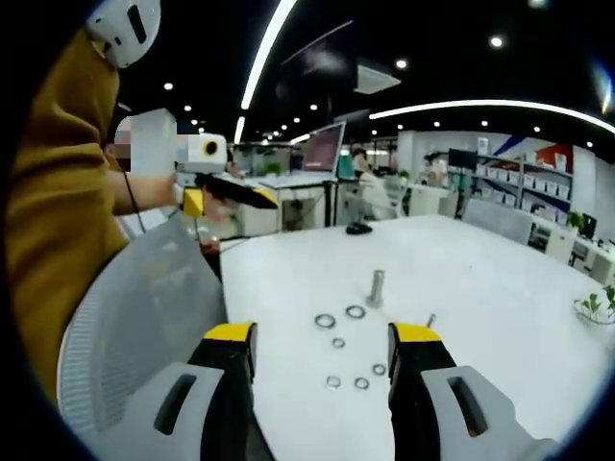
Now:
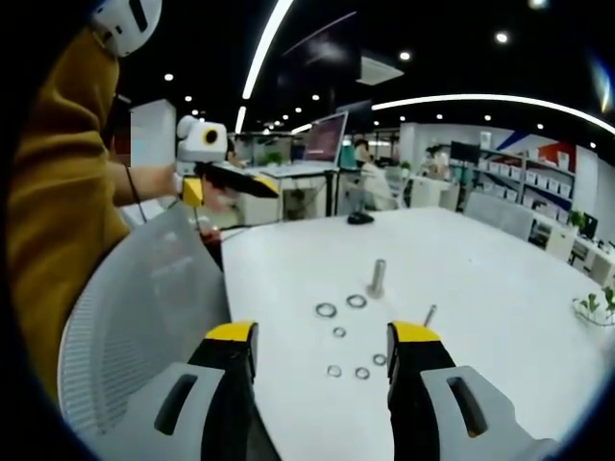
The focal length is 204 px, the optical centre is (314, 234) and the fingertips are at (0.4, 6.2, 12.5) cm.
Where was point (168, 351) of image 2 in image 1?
[167, 361]
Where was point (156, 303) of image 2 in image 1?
[155, 312]
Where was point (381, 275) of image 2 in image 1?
[379, 285]
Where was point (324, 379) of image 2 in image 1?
[323, 390]
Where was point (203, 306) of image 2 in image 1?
[201, 317]
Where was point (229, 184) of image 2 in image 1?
[228, 195]
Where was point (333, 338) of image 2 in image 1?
[333, 349]
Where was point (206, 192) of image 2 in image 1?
[206, 203]
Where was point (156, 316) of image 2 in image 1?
[155, 326]
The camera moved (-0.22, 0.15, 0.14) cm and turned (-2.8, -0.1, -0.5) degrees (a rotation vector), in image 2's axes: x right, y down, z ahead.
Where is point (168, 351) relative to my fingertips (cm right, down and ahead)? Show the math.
Same point in image 1: (167, 361)
Lens distortion: too large to triangulate
Depth by eye ~ 15.8 cm
Right of the camera ~ -16.7 cm
Down from the camera ~ 13.4 cm
From the fingertips = (right, down, depth) - fingertips = (-16.7, 13.4, 15.8) - (0.4, 6.2, 12.5) = (-17.1, 7.2, 3.3) cm
If I closed now, would that point be between the fingertips? no
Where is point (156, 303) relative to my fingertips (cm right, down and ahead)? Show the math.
Same point in image 1: (155, 312)
Lens distortion: too large to triangulate
Depth by eye ~ 17.6 cm
Right of the camera ~ -18.7 cm
Down from the camera ~ 8.1 cm
From the fingertips = (right, down, depth) - fingertips = (-18.7, 8.1, 17.6) - (0.4, 6.2, 12.5) = (-19.1, 1.9, 5.1) cm
If I closed now, would that point be between the fingertips? no
